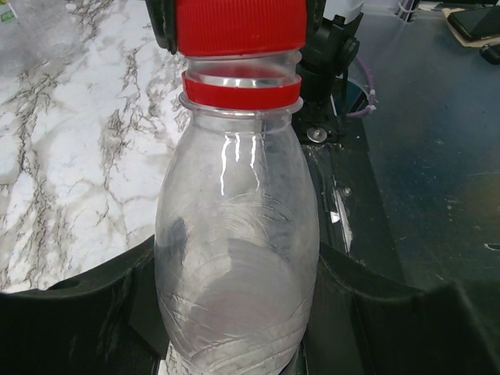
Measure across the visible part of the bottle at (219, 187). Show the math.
Real size ≈ 4.6 cm
Endpoints: (162, 187), (312, 187)
Size in pixels = 312 - 162 = 150 px
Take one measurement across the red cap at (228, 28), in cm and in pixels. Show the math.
Real size ≈ 2.9 cm
Endpoints: (176, 28), (305, 28)
Size in pixels = 305 - 176 = 129 px
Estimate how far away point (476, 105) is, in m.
0.528
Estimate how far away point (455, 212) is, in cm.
41.0
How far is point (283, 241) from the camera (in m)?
0.085
